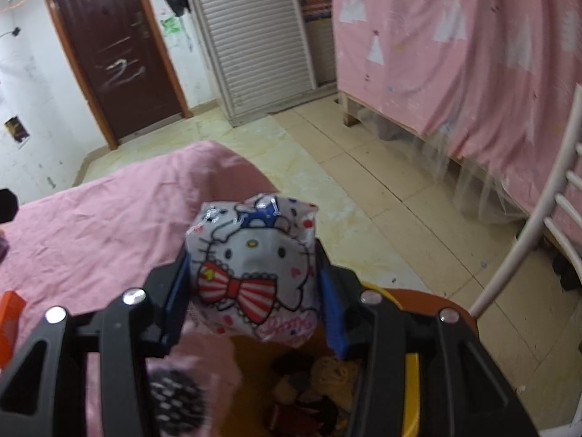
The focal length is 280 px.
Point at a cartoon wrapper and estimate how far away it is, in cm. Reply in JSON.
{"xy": [253, 278], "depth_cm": 8.6}
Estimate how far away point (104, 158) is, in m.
2.44
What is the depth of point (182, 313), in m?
0.08
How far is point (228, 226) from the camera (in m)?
0.10
